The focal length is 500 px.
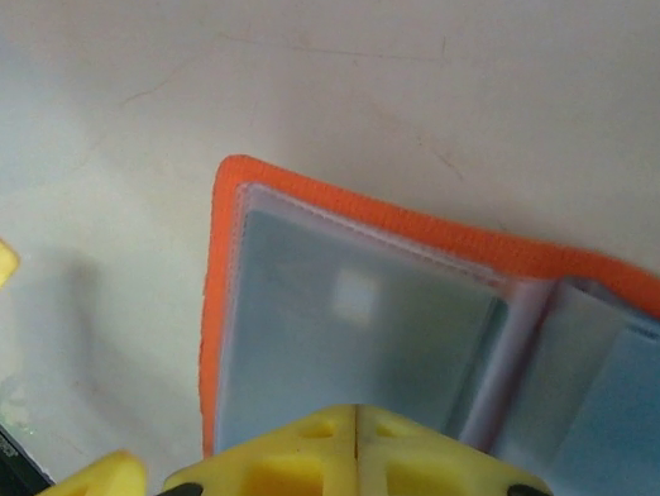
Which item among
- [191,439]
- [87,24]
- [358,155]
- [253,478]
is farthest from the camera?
[191,439]

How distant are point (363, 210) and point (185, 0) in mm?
86

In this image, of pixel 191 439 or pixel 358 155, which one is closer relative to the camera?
pixel 358 155

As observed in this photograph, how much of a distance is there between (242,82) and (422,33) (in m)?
0.053

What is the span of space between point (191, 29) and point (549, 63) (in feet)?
0.314

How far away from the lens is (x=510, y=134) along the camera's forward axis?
9.0 centimetres

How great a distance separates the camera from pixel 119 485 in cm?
11.3

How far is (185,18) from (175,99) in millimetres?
23

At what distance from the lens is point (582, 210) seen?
0.281ft

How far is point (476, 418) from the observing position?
9.2 centimetres

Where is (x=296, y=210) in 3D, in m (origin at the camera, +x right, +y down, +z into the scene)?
(-0.006, -0.007, 0.095)

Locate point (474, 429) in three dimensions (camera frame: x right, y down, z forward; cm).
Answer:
(2.8, 3.5, 9.3)

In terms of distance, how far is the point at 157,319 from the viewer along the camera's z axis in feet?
0.612

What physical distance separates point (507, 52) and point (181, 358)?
149mm

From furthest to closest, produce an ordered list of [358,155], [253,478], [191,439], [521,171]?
[191,439], [358,155], [521,171], [253,478]

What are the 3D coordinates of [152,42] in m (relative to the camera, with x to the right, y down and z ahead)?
(-0.052, -0.060, 0.147)

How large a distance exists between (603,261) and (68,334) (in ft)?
0.782

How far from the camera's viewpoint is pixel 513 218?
0.094 metres

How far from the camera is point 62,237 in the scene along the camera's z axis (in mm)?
218

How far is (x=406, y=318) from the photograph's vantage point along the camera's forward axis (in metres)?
0.091

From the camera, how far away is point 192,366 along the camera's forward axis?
0.587ft

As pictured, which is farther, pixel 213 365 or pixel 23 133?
pixel 23 133
